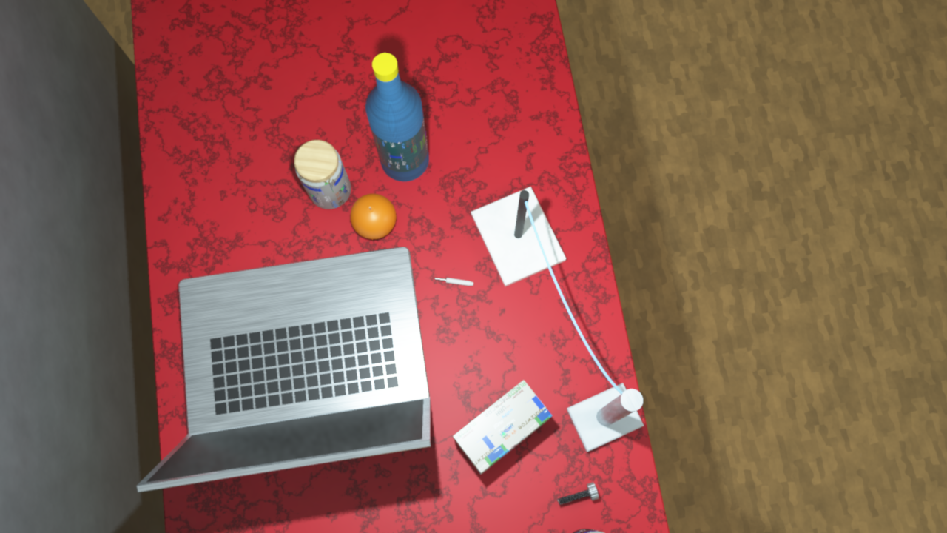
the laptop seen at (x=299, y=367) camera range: 4 ft
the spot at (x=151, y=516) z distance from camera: 5 ft
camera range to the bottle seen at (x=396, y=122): 4 ft
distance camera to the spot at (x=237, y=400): 4 ft
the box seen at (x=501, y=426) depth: 4 ft
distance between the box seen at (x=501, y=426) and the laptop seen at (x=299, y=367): 1 ft
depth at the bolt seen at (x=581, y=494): 4 ft
